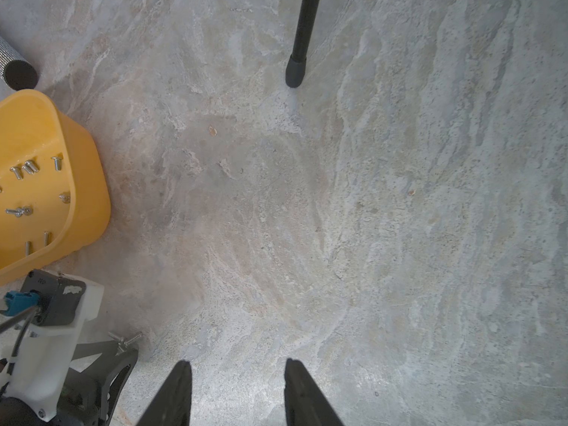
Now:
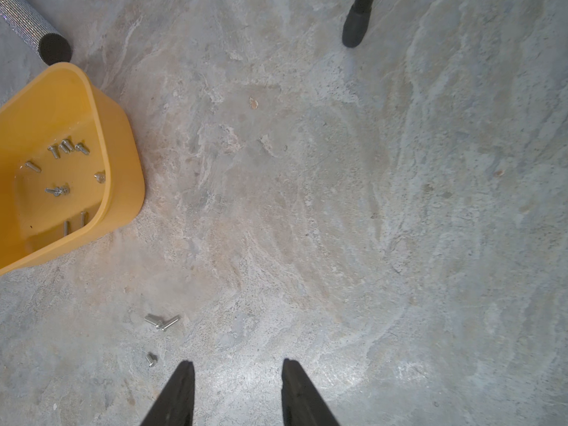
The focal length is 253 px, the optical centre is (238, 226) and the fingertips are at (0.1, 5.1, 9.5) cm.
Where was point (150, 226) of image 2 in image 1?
[115, 244]
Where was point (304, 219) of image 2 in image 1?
[260, 233]
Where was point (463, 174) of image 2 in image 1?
[385, 193]
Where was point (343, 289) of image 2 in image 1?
[295, 295]
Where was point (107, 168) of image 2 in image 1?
[72, 189]
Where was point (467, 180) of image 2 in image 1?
[388, 198]
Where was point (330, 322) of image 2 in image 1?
[285, 327]
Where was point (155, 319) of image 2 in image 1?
[120, 336]
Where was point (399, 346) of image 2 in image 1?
[344, 344]
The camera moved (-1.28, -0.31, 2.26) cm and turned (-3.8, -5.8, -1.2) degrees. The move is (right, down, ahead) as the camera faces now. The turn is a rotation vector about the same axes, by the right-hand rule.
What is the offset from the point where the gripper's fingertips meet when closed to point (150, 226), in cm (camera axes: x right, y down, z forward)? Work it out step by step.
Match in image 1: (115, 244)
Lens distortion: small
Corrected for the turn = (115, 244) rotated by (3.8, 5.8, 1.2) degrees = (145, 225)
Disparity in x = 145 - 150 = -5 px, too small to triangulate
Depth by eye ≈ 29.6 cm
Right of the camera = (x - centre x) * depth / focal length = (150 - 238) * 29.6 / 253 = -10.3 cm
Down from the camera = (y - centre y) * depth / focal length = (226 - 226) * 29.6 / 253 = 0.0 cm
Offset = (right, down, depth) - fingertips = (-10.3, 0.0, 29.6) - (0.1, 5.1, 9.5) = (-10.4, -5.1, 20.1) cm
If I closed now, would that point be between the fingertips? no
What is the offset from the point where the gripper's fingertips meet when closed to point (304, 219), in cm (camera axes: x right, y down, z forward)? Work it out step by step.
Match in image 1: (260, 233)
Lens distortion: small
Corrected for the turn = (260, 233) rotated by (3.8, 5.8, 1.2) degrees = (286, 217)
Disparity in x = 286 - 304 = -18 px
Pixels from centre = 286 - 238 = 48 px
Depth = (focal length * move right - pixels from centre * move ahead) / disparity = (253 * (-1.28) - 48 * 2.26) / (-18) = (-323.84 - 108.48) / (-18) = -432.32 / (-18) = 24.0 cm
Right of the camera = (x - centre x) * depth / focal length = (304 - 238) * 24.0 / 253 = 6.3 cm
Down from the camera = (y - centre y) * depth / focal length = (219 - 226) * 24.0 / 253 = -0.7 cm
Offset = (right, down, depth) - fingertips = (6.3, -0.7, 24.0) - (0.1, 5.1, 9.5) = (6.2, -5.8, 14.5) cm
If I closed now, would that point be between the fingertips? no
